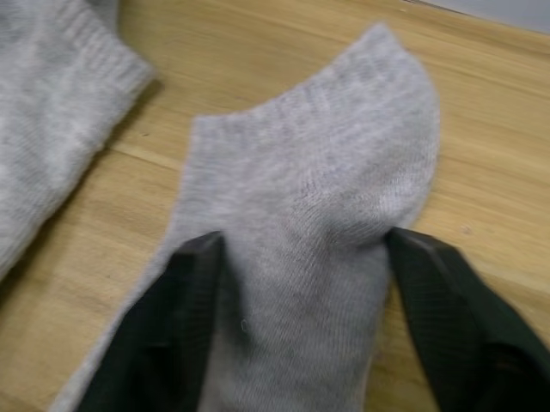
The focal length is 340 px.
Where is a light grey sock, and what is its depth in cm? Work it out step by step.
Pixel: (304, 176)
Endpoints: (179, 198), (383, 300)
Size in pixels = √((383 − 179)² + (300 − 198)²) = 228 px
Actual size ≈ 7.1 cm
Depth = focal length × actual size / size in pixels = 340 × 7.1 / 228 = 10.6 cm
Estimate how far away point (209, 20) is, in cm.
13.8
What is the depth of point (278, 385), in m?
0.084
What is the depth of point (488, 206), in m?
0.105
